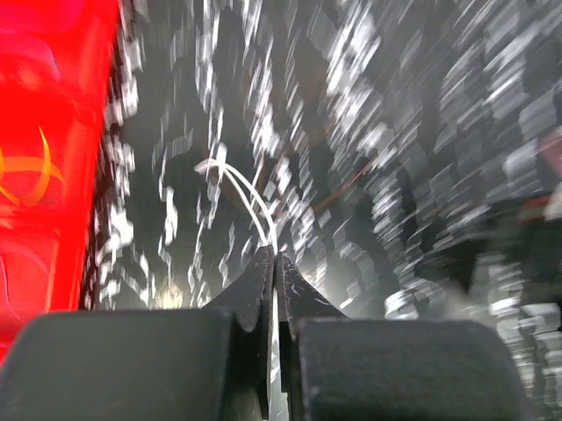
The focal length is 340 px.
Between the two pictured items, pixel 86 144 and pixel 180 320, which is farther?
pixel 86 144

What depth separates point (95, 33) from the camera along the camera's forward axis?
0.35 metres

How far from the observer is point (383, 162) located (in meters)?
0.41

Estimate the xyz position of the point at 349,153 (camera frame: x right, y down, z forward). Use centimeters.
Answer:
(7.9, -7.1, 40.7)

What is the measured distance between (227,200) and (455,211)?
271 millimetres

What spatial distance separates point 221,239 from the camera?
1.227 feet

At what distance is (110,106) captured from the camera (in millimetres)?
385

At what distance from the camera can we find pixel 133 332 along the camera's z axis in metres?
0.03

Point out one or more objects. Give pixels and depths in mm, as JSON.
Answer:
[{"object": "red plastic bin", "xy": [44, 132], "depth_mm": 363}]

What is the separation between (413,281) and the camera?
1.279ft

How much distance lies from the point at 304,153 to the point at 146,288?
0.23 meters

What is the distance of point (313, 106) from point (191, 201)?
0.18 metres

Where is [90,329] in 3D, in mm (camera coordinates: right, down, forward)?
(-19, 11, 34)

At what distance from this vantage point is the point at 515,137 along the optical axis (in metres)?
0.44

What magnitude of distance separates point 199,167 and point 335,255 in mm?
182

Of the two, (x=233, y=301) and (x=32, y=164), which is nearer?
(x=233, y=301)

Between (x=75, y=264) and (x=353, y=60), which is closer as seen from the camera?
(x=75, y=264)

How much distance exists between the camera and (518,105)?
1.463ft
